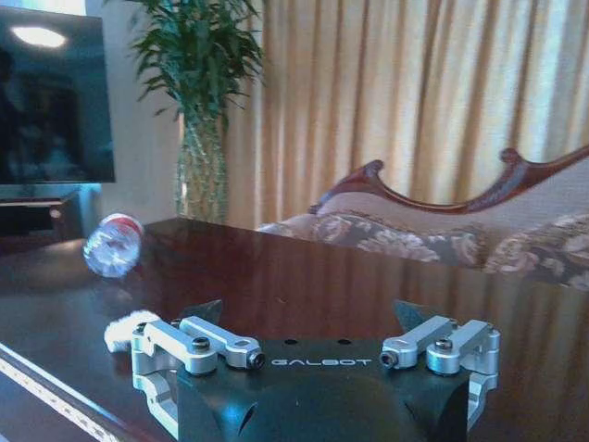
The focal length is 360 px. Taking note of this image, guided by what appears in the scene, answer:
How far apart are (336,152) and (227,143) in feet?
2.820

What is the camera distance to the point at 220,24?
1888mm

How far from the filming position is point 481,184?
1.988m

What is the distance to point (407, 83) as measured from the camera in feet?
6.835

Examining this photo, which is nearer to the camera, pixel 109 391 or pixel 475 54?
pixel 109 391

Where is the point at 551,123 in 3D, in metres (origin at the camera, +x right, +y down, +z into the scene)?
(1.256, -0.477, 1.772)

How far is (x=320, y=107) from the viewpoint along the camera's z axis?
237.4 cm

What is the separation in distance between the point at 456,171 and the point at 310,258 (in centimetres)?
176.2

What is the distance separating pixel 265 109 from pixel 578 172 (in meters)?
1.857

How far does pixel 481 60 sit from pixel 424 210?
3.056 feet

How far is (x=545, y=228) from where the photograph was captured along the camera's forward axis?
1.262m

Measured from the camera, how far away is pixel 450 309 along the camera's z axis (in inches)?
15.95

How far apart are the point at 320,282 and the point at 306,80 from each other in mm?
2163

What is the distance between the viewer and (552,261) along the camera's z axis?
1.200 m

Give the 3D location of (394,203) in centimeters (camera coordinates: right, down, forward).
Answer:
(46.7, -8.3, 170.7)

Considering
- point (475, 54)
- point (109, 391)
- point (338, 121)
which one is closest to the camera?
point (109, 391)

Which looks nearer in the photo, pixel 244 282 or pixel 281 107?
pixel 244 282

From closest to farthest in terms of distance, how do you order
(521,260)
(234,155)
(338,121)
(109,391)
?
(109,391) < (521,260) < (338,121) < (234,155)

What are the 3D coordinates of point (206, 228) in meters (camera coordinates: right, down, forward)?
(-0.178, 0.015, 0.736)

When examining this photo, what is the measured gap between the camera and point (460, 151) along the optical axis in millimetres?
2020

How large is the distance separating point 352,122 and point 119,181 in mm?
1637

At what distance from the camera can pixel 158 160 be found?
2.779 meters

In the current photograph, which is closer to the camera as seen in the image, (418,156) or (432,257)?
(432,257)
